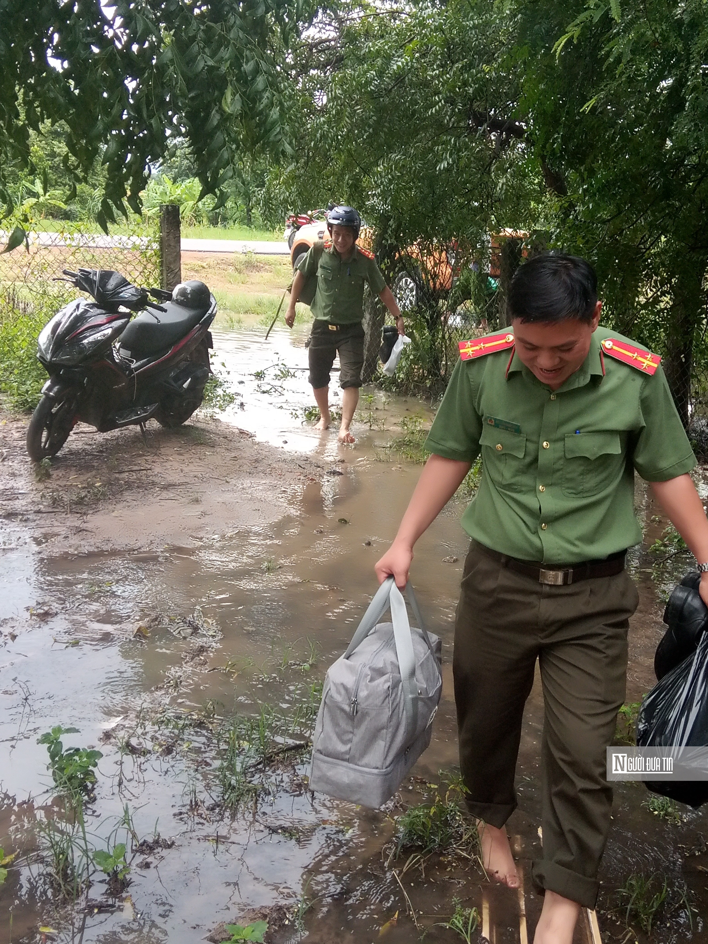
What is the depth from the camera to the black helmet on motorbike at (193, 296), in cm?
725.8
